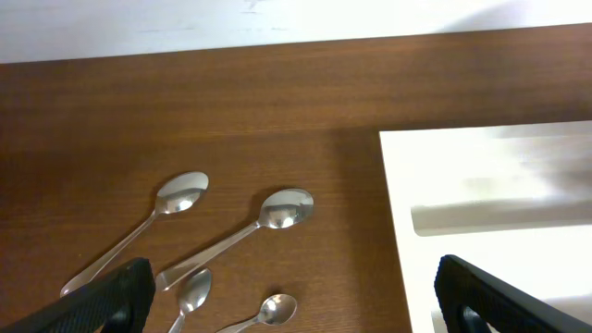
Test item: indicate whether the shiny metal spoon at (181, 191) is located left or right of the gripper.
left
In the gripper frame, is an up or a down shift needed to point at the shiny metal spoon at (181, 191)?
down
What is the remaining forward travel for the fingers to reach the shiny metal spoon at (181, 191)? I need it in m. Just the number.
0.225
